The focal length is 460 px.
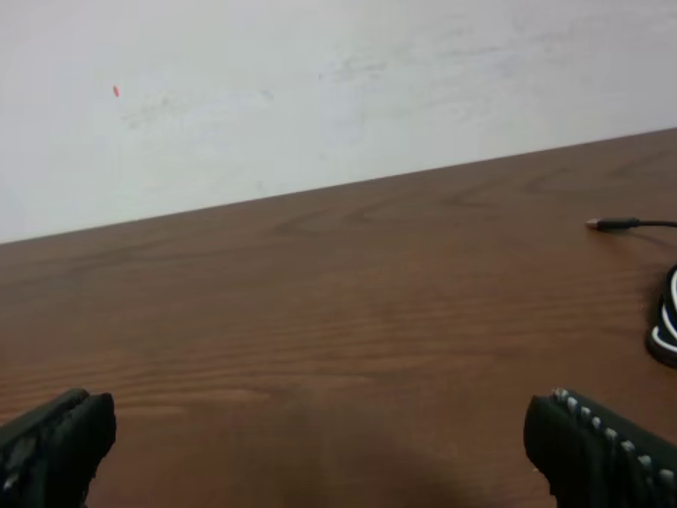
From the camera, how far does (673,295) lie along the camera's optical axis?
0.316 m

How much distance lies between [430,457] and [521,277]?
0.194m

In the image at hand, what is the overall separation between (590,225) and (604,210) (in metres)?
0.038

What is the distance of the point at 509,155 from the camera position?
62.5 cm

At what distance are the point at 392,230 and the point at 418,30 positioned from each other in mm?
243

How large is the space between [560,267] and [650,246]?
0.085 metres

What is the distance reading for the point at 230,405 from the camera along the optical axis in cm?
31.8

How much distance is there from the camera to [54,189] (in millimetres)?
586

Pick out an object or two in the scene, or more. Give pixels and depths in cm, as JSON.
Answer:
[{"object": "white wall", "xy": [289, 85], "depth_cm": 55.4}]

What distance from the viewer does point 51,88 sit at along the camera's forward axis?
52.9 cm

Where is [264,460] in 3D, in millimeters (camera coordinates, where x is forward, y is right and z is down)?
(277, -45, 126)

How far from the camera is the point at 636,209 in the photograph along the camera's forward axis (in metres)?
0.467

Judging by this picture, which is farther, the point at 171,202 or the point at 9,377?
the point at 171,202

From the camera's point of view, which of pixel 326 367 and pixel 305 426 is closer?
pixel 305 426

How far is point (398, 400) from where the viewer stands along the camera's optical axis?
0.999 feet

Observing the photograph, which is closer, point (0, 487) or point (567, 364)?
point (0, 487)

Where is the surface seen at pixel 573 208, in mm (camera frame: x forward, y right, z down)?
(484, 244, -48)

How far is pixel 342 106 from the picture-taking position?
57.2 centimetres
